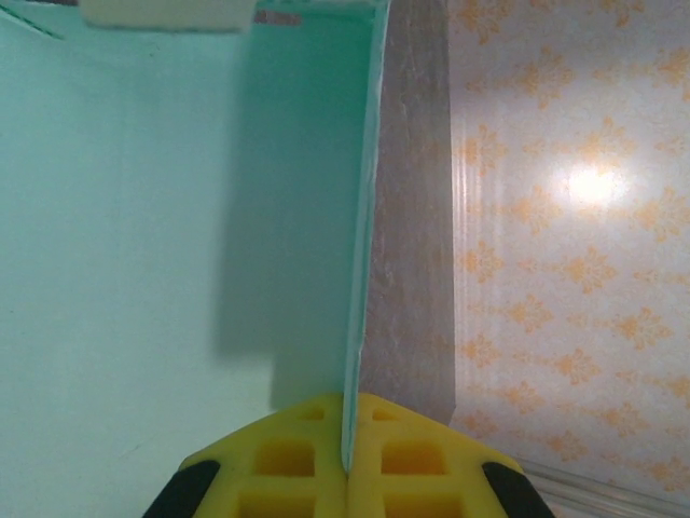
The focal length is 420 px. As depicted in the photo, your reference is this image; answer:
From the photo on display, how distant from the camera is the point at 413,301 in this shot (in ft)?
1.38

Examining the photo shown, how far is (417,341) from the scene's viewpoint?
1.466ft

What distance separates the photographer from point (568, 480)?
0.61 m

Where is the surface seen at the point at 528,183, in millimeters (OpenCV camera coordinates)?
(206, -82, 481)

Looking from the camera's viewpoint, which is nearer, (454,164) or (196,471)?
(196,471)

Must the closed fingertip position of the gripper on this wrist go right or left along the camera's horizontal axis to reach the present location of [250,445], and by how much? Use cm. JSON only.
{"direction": "left", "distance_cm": 1.7}

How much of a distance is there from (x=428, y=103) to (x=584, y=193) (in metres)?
0.20

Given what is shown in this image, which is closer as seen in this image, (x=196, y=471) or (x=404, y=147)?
(x=196, y=471)

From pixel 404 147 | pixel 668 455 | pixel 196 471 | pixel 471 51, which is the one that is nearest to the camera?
pixel 196 471

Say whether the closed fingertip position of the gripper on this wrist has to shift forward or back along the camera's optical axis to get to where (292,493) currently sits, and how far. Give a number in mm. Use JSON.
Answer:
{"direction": "back", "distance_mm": 35}

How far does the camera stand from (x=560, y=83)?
1.403 ft

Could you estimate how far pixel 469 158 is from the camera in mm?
498

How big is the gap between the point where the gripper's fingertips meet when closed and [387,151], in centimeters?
26.5

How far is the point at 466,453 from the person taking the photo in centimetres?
6.6

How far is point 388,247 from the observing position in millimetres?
349

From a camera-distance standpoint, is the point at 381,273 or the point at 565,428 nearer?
the point at 381,273

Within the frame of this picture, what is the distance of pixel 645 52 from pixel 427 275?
0.957 feet

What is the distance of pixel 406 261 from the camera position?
0.39 m

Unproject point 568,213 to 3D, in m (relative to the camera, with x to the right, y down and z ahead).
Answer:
(0.249, -0.048, 0.476)

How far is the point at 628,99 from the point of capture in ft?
1.34

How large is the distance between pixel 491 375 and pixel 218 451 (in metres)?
0.61

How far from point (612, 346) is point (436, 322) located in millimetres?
225

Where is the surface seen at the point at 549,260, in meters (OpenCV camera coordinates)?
(0.242, 0.006, 0.508)

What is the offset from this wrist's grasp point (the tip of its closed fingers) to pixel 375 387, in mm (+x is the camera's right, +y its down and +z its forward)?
(21, 74, 256)

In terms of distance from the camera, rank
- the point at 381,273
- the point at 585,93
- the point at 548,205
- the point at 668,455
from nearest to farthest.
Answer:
the point at 381,273 → the point at 585,93 → the point at 548,205 → the point at 668,455

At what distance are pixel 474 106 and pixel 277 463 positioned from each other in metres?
0.47

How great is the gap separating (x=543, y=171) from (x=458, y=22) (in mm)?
185
